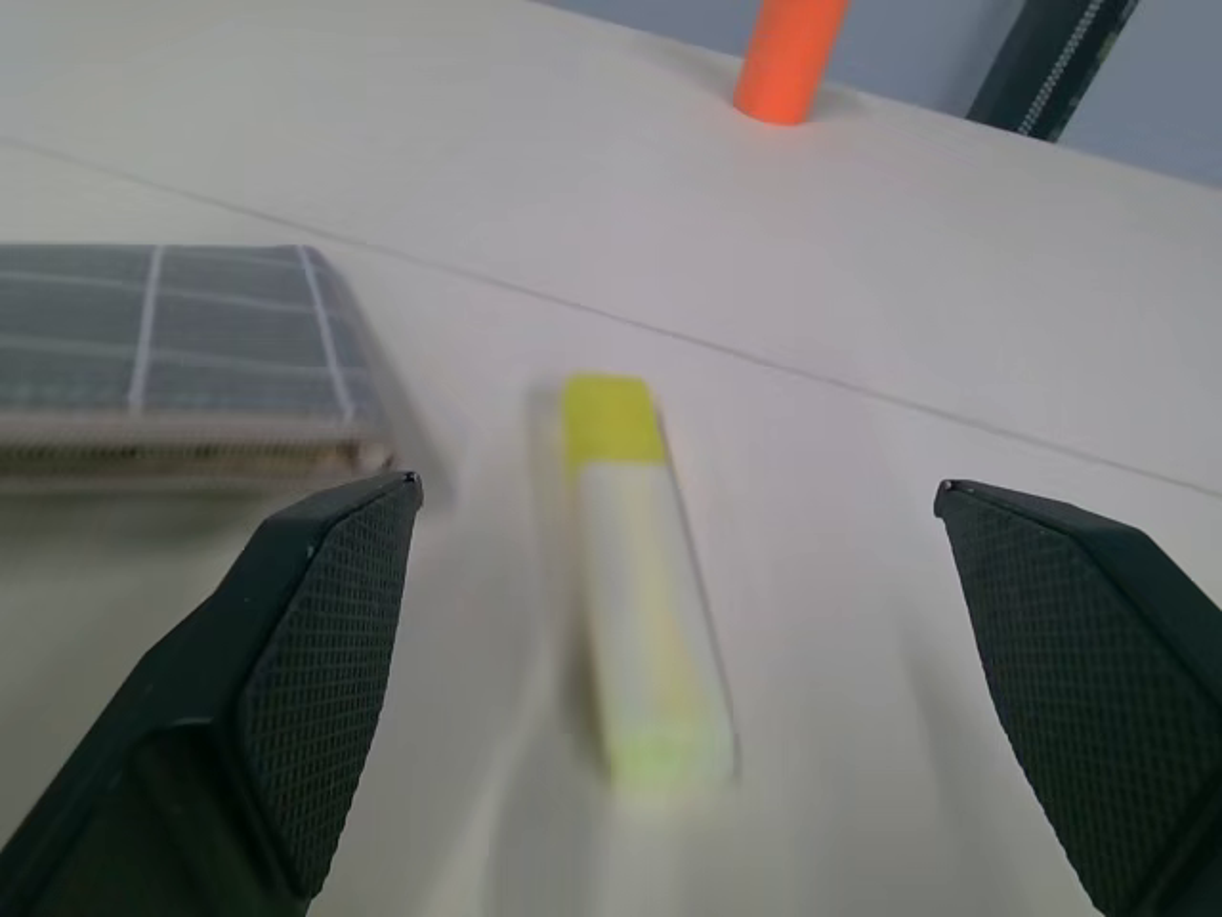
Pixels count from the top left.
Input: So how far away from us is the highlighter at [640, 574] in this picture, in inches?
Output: 7.0 in
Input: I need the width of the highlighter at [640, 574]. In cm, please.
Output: 2.9 cm
